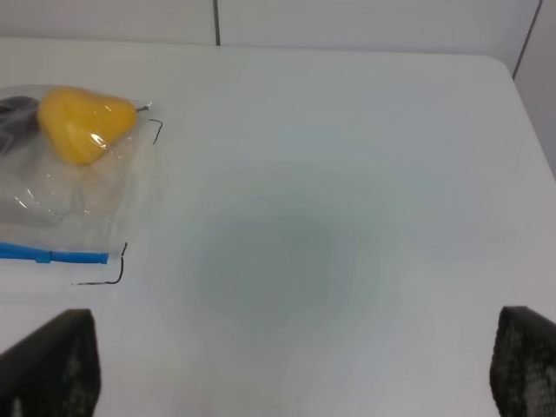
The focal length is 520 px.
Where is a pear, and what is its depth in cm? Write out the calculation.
Pixel: (82, 121)
Opposite edges: (52, 143), (106, 95)
Apparent size = √((106 − 52)² + (143 − 95)²) = 72 px
True size ≈ 7.3 cm
Distance = focal length × true size ÷ apparent size = 520 × 7.3 ÷ 72 = 52.7 cm
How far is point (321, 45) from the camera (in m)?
0.70
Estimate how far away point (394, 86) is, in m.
0.63
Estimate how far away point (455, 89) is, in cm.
62.6
